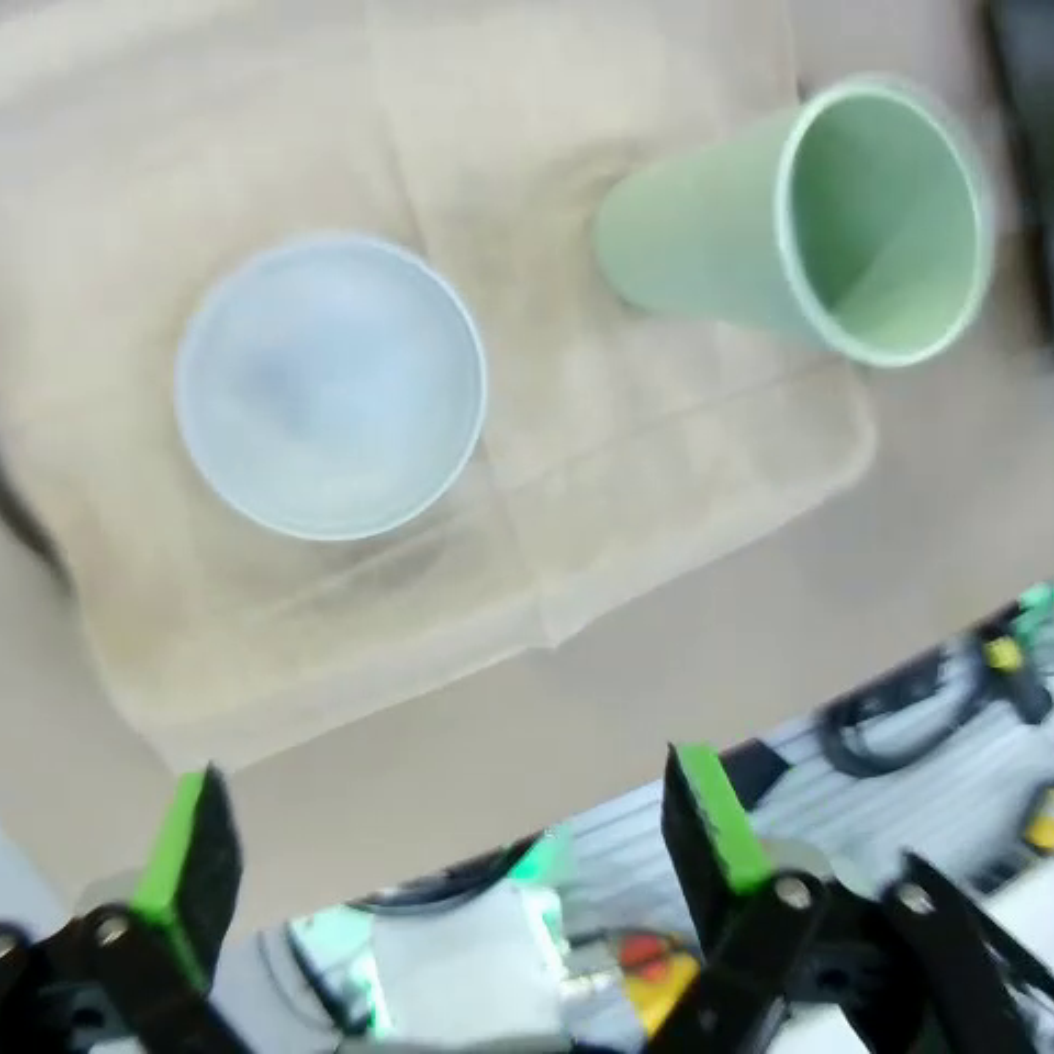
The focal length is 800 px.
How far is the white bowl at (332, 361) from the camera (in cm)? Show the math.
Actual span ≈ 12.5 cm
Edges: (331, 236), (331, 539)
Span in pixels = 539 - 236 = 303 px
Depth = focal length · actual span / span in pixels = 800 · 12.5 / 303 = 33.0 cm
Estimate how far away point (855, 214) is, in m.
0.251
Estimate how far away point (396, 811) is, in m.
0.416
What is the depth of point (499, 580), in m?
0.369
